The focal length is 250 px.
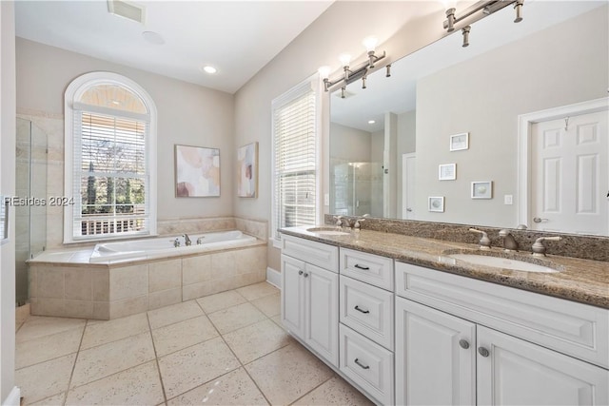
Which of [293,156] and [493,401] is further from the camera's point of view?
[293,156]

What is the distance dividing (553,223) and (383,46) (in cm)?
161

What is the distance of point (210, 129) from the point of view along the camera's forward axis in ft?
12.9

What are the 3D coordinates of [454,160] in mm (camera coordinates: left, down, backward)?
(-899, -257, -1470)

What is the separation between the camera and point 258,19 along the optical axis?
7.98ft

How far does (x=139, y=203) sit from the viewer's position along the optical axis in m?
3.43

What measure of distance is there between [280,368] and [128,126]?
3.51 m

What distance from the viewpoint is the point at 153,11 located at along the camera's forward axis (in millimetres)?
2311

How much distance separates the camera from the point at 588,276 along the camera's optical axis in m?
0.82

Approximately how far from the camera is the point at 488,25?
1.33 m

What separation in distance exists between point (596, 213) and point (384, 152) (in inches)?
45.2

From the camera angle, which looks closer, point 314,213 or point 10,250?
point 10,250

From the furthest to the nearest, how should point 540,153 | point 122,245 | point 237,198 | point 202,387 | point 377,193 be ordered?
point 237,198 > point 122,245 > point 377,193 > point 202,387 > point 540,153

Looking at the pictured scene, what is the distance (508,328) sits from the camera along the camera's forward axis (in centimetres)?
82

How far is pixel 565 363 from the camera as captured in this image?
71 centimetres

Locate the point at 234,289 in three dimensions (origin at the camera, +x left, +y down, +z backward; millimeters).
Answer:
(854, 1057, -2990)

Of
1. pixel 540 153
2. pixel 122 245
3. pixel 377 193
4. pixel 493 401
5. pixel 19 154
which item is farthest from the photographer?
pixel 122 245

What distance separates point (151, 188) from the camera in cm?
346

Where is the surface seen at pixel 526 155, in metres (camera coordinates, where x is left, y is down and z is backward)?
(-1.09, -0.23, -1.20)

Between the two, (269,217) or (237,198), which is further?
(237,198)

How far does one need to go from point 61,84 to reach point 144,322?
9.65ft

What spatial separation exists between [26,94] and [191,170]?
1.84m

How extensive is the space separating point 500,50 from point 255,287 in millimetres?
3040
